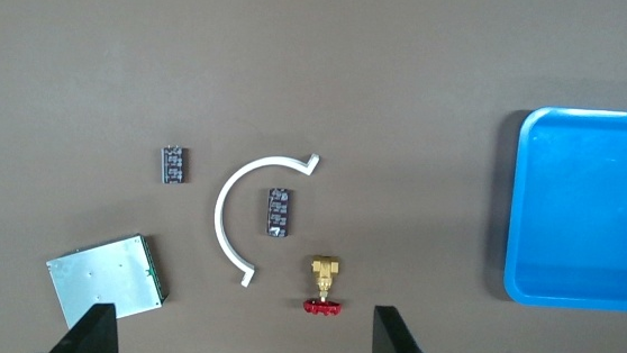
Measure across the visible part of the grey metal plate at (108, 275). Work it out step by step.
Actual size: about 13.6 cm
Edges: (57, 296), (155, 268)
Size in the image = sqrt((155 - 57)^2 + (296 - 268)^2) = 102 px
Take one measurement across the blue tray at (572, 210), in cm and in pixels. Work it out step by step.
Actual size: about 26.2 cm
Edges: (564, 307), (575, 109)
Size in the image = sqrt((575 - 564)^2 + (307 - 109)^2) = 198 px
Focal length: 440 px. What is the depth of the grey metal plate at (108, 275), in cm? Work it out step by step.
Distance = focal length * actual size / size in the image = 440 * 13.6 / 102 = 58.7 cm
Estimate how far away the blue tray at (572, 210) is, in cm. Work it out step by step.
Distance = focal length * actual size / size in the image = 440 * 26.2 / 198 = 58.2 cm
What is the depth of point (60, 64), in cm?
58.2
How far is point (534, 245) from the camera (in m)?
0.60
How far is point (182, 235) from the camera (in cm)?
60.1
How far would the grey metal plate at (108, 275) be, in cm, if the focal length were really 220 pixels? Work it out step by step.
Distance = focal length * actual size / size in the image = 220 * 13.6 / 102 = 29.3 cm
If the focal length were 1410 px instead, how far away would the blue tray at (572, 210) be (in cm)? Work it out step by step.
Distance = focal length * actual size / size in the image = 1410 * 26.2 / 198 = 186.6 cm
